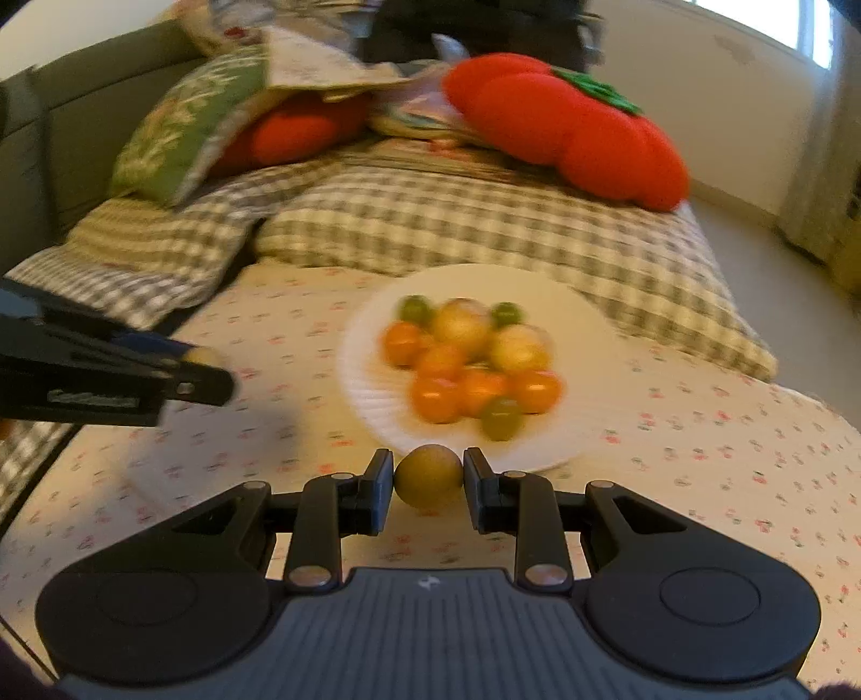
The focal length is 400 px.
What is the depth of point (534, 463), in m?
0.224
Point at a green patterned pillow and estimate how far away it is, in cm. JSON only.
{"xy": [186, 132], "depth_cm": 40.0}
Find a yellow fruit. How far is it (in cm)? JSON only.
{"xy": [429, 477], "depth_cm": 13.7}
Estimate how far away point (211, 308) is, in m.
0.402
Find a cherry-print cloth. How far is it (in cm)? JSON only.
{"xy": [752, 457], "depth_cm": 25.9}
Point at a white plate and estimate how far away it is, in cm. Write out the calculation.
Position in the image: (587, 361)
Edges: (341, 341), (607, 388)
Size in pixels = √((607 − 341)² + (388 − 341)²) = 270 px
Real size ≈ 19.9 cm
Distance = focal length × real size ÷ size in pixels = 400 × 19.9 ÷ 270 = 29.5 cm
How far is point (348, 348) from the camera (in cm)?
29.3
